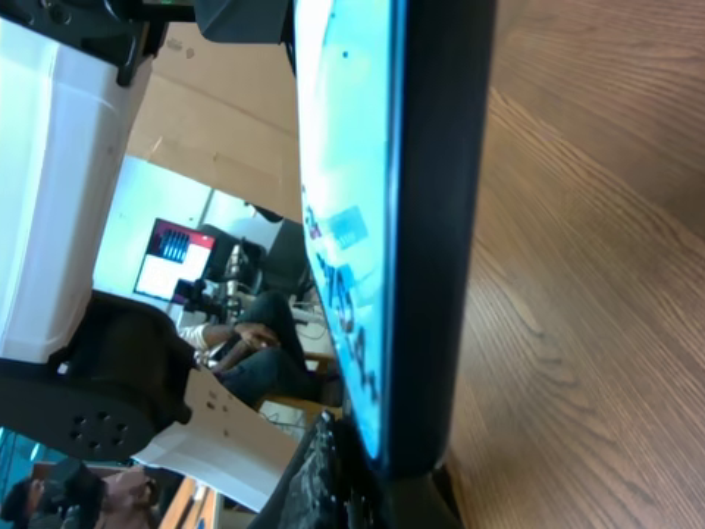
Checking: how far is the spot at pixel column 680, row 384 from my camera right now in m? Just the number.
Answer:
0.341
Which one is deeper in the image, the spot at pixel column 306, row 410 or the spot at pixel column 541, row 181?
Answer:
spot at pixel column 306, row 410
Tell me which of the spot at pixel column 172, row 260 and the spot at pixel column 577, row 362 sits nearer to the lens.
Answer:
spot at pixel column 577, row 362
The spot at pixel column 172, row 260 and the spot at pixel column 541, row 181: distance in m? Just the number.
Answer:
2.783
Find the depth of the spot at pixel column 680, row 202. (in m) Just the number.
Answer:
0.387
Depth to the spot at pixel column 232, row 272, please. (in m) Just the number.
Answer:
3.174
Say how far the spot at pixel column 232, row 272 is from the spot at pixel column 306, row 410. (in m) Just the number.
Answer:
1.435
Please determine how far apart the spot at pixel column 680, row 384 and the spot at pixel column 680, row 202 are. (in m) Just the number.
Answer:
0.152
